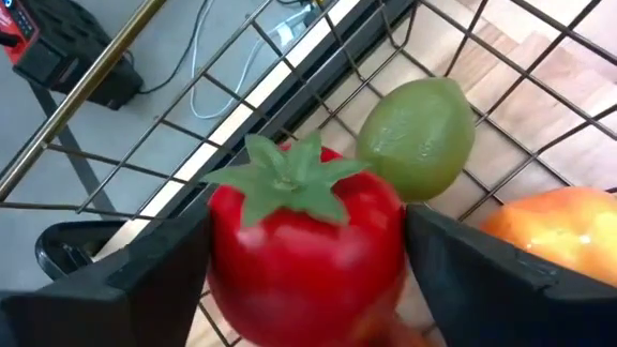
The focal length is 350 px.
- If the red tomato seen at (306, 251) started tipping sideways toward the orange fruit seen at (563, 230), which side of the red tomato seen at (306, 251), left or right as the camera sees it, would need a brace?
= right
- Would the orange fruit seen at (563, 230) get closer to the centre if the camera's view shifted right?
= yes
